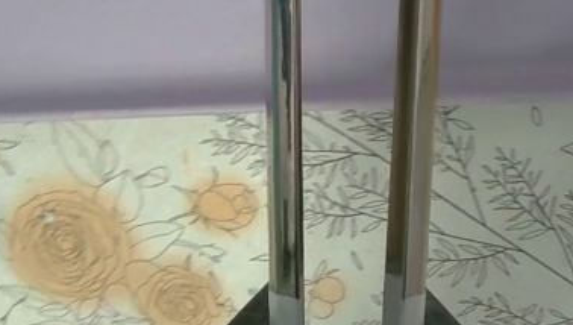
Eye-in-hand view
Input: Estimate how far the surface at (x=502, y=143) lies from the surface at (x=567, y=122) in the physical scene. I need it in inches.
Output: 0.8 in
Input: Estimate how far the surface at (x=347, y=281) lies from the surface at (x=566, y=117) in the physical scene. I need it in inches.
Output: 3.4 in
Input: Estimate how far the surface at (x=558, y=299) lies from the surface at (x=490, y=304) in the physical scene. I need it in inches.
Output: 0.9 in
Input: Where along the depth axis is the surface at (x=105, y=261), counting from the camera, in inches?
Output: 8.9 in
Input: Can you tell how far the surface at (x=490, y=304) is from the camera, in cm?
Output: 21.3 cm
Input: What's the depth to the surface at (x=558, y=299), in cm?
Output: 20.9 cm
